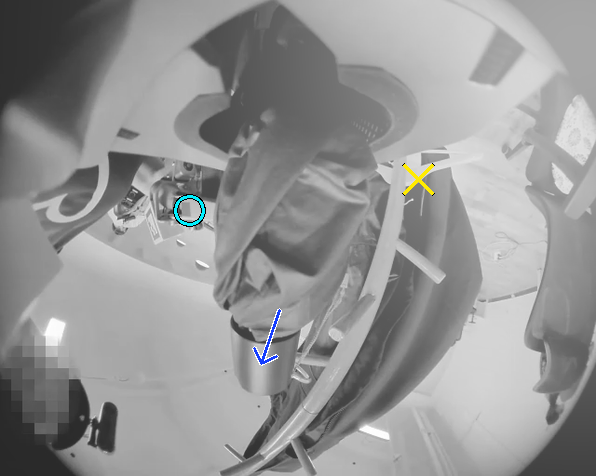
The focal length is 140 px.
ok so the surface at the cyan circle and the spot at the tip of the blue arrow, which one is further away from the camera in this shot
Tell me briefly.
It's the surface at the cyan circle.
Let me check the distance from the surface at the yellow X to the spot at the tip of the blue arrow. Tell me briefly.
Estimated: 41.3 cm.
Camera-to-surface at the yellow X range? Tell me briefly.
Estimated at 25.1 cm.
